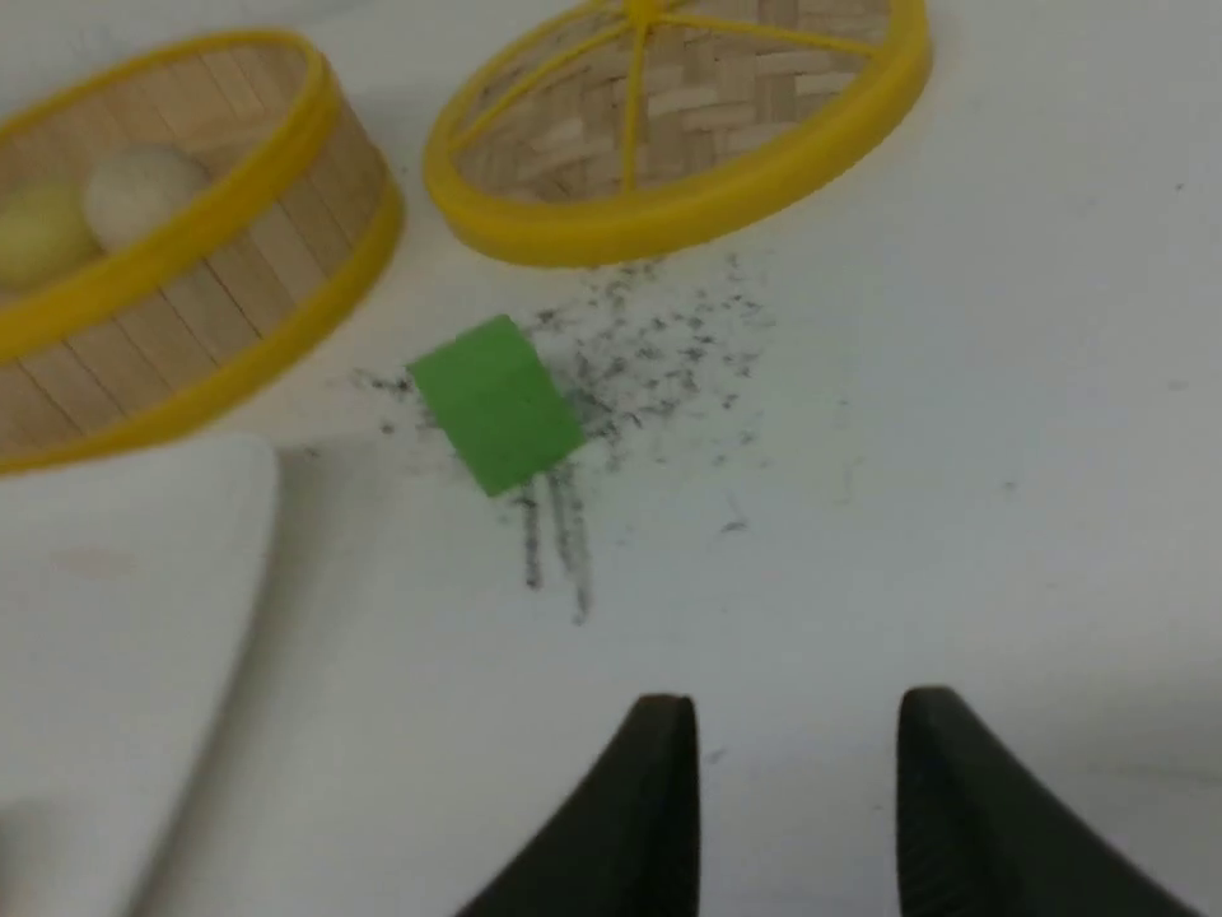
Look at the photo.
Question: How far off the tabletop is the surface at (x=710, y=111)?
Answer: ~27 millimeters

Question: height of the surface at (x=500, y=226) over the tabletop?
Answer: ~17 millimeters

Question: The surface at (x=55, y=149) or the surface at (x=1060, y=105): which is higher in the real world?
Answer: the surface at (x=55, y=149)

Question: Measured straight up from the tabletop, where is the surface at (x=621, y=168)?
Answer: ~24 millimeters

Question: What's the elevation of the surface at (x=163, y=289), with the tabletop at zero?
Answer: ~53 millimeters

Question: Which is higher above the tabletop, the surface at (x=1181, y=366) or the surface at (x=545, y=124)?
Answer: the surface at (x=545, y=124)

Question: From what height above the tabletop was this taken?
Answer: ~214 millimeters

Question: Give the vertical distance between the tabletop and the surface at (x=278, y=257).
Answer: ~38 millimeters

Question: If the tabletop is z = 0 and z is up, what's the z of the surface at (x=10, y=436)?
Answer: ~27 millimeters

